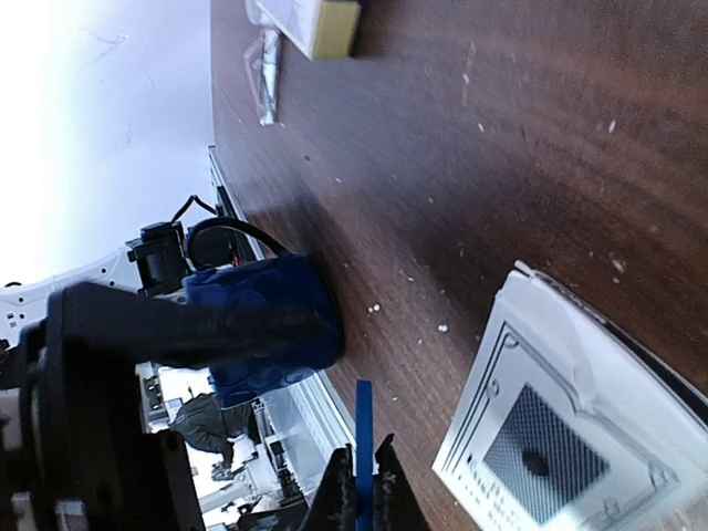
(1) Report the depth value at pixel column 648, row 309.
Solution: Around 2.5 inches.
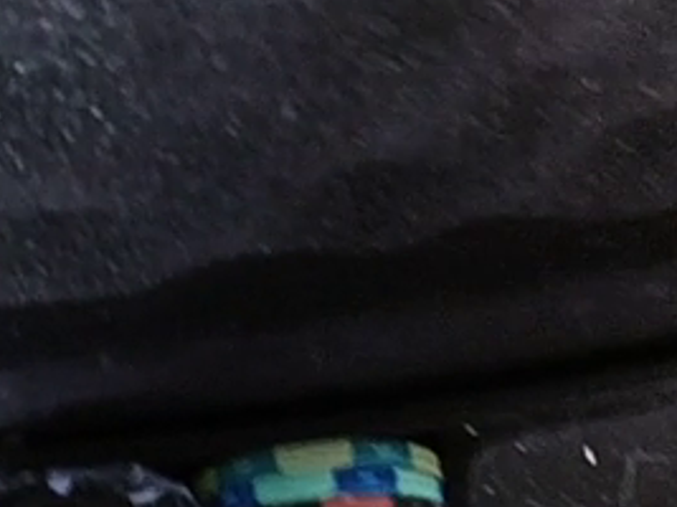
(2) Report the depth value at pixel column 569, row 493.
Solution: Around 6.0 inches.
